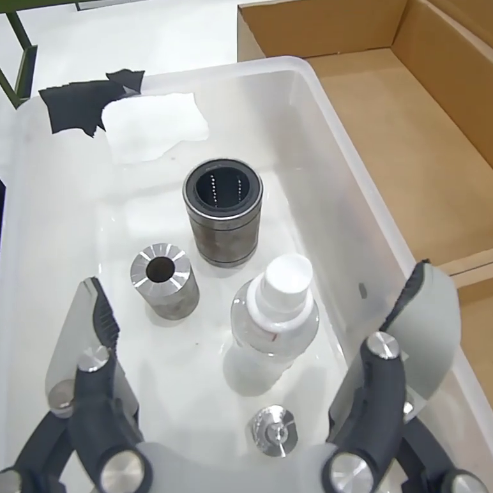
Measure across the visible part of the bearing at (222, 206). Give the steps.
True size ≈ 7.8 cm
Edge pixels: (222, 158), (222, 266)
Size in the image = 266 - 158 = 108 px
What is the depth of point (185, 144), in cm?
24.1
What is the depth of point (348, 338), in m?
0.205
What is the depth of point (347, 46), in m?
0.356
